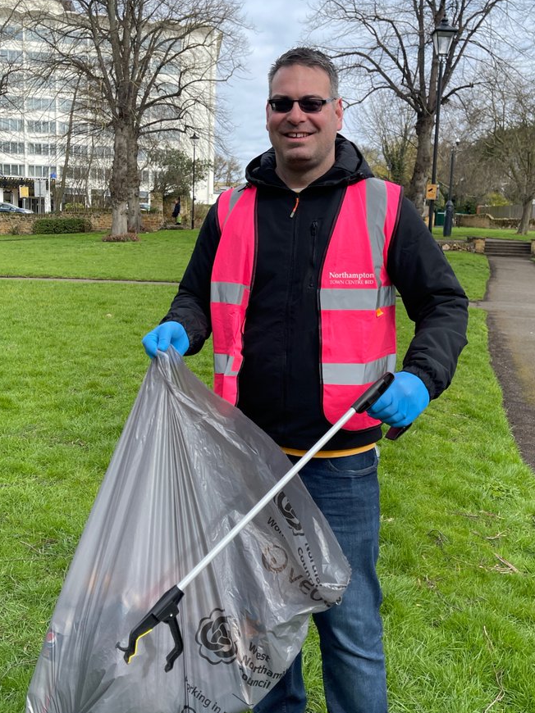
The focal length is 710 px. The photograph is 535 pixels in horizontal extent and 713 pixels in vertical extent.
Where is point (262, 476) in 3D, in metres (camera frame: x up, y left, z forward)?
(-0.32, 0.01, 1.93)

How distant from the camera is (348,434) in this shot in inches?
75.9

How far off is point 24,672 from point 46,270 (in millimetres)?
14470

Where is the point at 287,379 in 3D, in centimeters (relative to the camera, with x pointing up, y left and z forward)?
(-6, -6, 197)

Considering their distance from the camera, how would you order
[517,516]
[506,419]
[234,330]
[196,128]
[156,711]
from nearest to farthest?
[156,711] < [234,330] < [517,516] < [506,419] < [196,128]

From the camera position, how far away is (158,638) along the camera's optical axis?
1.70m

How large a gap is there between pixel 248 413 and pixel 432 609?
160 cm

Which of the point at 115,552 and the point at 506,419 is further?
the point at 506,419

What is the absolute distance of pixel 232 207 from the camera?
2.07m

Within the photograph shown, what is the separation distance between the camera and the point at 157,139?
1645 inches

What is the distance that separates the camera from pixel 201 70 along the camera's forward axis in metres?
29.8

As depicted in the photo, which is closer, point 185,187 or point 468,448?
point 468,448

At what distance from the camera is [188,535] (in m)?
1.86

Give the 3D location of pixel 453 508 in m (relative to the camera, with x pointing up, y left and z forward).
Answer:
(-0.91, -1.12, 4.25)

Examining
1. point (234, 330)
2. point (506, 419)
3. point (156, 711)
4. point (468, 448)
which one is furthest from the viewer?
point (506, 419)

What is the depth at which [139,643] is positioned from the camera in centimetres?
167

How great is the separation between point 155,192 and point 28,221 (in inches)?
760

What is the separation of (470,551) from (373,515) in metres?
1.92

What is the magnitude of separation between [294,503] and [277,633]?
0.33 m

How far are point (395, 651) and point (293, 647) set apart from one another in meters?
1.10

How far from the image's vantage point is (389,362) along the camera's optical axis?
2010mm

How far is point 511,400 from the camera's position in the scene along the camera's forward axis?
23.2 feet

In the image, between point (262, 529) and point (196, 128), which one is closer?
point (262, 529)
